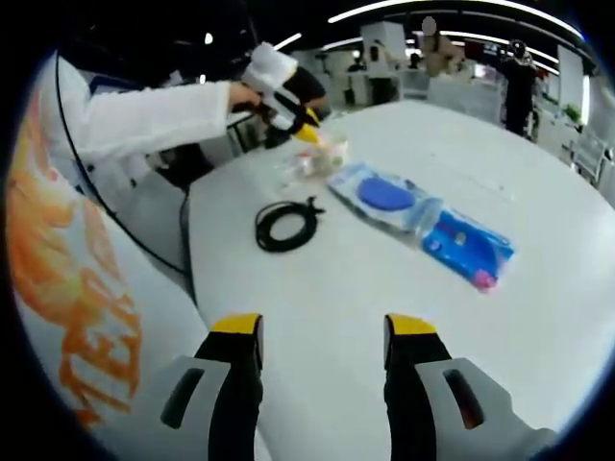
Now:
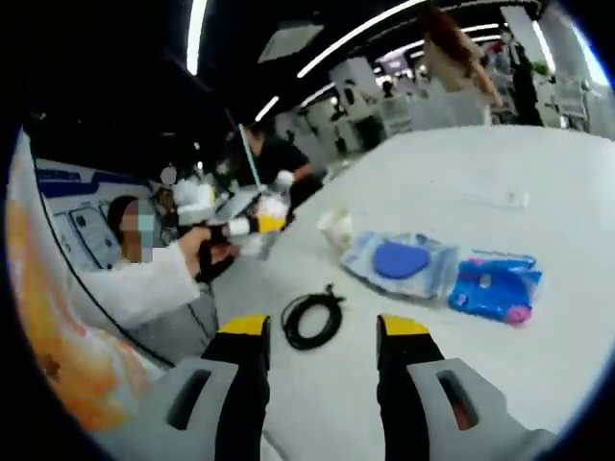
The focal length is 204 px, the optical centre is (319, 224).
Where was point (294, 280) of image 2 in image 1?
[276, 191]
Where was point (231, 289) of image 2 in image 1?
[208, 192]
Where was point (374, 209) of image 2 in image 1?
[369, 150]
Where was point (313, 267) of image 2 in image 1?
[298, 182]
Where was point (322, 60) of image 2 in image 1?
[358, 14]
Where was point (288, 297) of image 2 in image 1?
[267, 200]
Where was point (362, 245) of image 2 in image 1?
[352, 173]
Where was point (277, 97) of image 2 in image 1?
[299, 34]
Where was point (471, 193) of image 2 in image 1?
[464, 168]
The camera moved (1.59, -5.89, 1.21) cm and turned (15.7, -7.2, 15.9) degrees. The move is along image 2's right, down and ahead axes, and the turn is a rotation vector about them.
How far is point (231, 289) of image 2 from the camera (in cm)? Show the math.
In image 1: (208, 192)
Lens distortion: too large to triangulate
Depth ≈ 56.6 cm
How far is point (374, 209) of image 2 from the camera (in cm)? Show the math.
In image 1: (369, 150)
Lens distortion: too large to triangulate
Depth ≈ 52.6 cm
